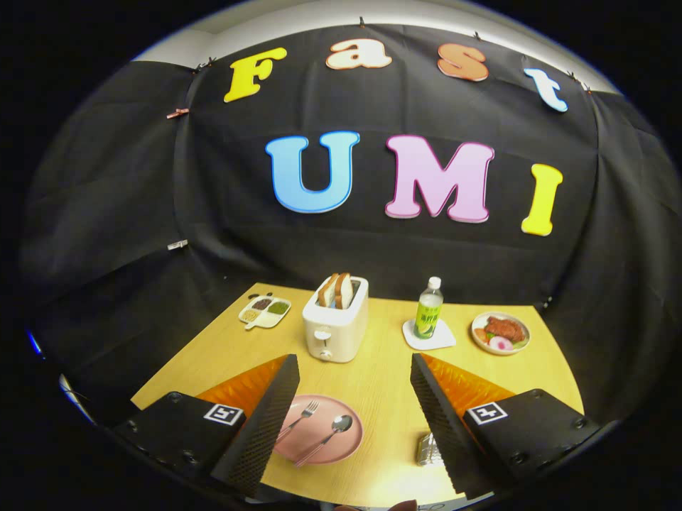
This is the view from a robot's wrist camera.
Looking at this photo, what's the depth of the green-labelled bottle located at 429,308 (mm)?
Approx. 534 mm.
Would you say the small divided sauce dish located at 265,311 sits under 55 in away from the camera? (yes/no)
Yes.
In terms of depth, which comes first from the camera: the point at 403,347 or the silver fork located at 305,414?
The silver fork located at 305,414.
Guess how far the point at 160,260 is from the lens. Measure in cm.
Approx. 78.9 cm.
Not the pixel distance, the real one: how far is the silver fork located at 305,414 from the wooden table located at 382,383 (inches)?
Approx. 7.7 in.
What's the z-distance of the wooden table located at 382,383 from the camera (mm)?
Approx. 450 mm.
